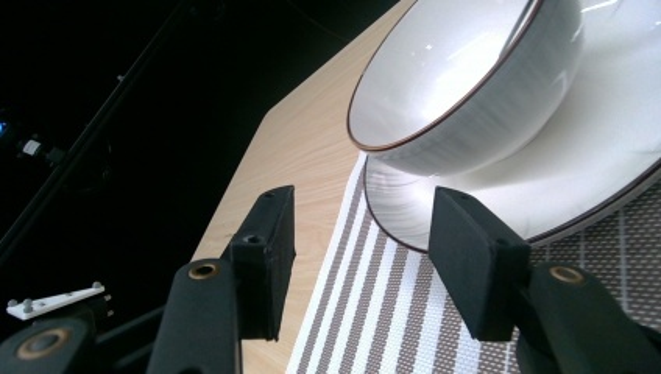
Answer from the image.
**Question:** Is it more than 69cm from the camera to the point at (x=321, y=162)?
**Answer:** No.

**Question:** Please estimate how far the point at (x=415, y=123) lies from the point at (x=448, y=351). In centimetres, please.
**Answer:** 13.0

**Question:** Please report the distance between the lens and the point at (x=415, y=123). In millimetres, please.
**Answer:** 215

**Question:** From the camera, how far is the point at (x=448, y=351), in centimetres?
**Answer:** 15.8

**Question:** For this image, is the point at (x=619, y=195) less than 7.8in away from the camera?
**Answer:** Yes.

